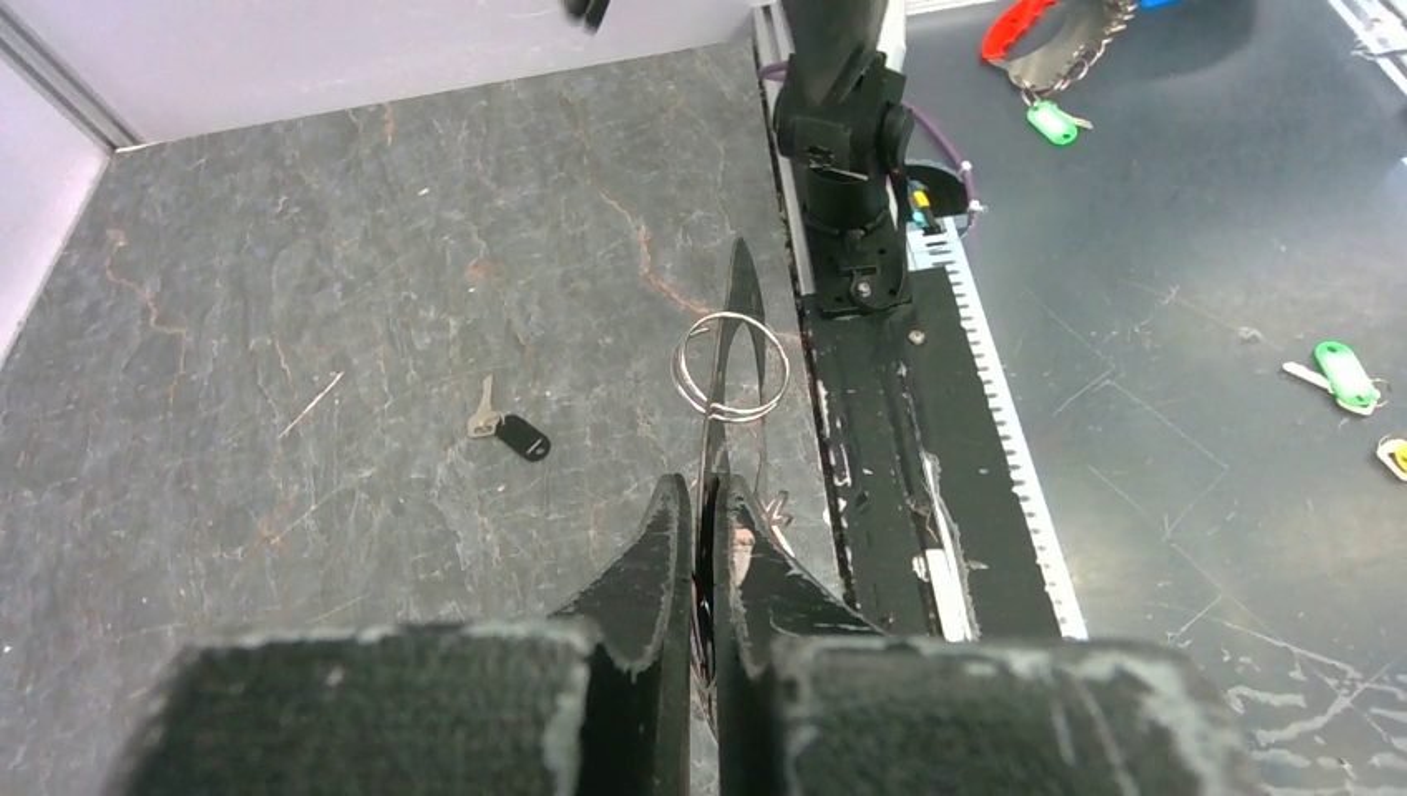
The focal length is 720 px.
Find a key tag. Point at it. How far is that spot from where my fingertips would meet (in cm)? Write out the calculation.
Where the fingertips would meet: at (705, 490), depth ≈ 14.9 cm
Key tag: at (1351, 382), depth ≈ 45.5 cm
Ahead = object depth − fingertip depth = 45.5 − 14.9 = 30.6 cm
Right of the fingertips ≈ 41.0 cm
Down from the fingertips ≈ -3.0 cm
Straight-line distance = √(ahead² + right² + down²) = √(30.6² + 41.0² + (-3.0)²) = 51.2 cm
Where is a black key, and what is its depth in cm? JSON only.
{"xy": [520, 435], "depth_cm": 52.0}
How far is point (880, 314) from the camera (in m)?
0.532
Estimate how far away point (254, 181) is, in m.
0.714
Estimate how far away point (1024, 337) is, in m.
0.508
